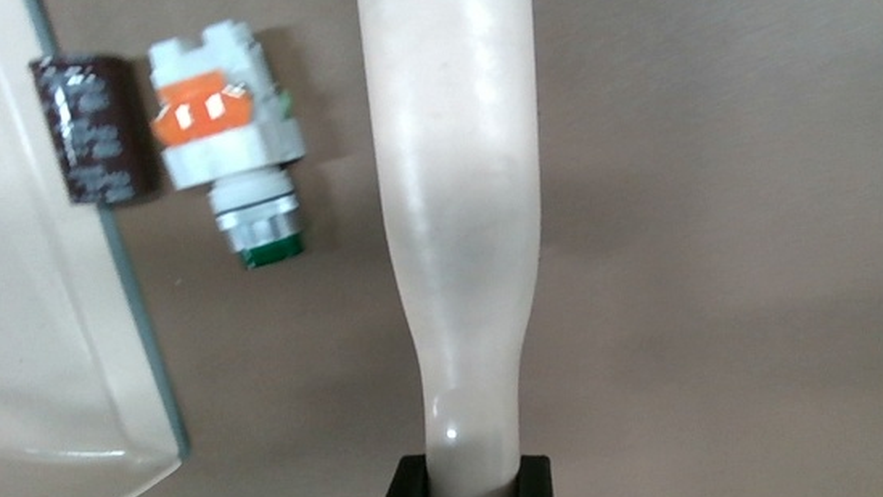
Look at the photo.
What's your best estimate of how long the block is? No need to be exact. Around 2 in long.
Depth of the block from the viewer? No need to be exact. 9 in, roughly.
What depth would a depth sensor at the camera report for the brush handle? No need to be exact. Approximately 5 in.
